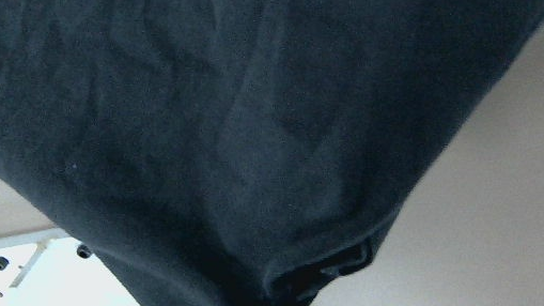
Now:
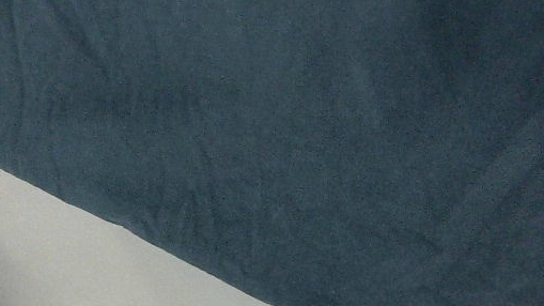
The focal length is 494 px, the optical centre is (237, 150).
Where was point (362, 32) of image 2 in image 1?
out of view
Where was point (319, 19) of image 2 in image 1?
out of view
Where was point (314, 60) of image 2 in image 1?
out of view
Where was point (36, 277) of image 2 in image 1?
out of view
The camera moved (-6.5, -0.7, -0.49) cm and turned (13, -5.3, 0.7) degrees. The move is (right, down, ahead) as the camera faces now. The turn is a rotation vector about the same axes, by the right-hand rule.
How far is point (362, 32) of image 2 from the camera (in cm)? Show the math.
Same point in image 1: out of view, so can't triangulate
Estimated depth ≈ 20.6 cm
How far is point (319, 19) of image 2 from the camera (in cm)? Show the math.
Same point in image 1: out of view, so can't triangulate
Estimated depth ≈ 20.9 cm
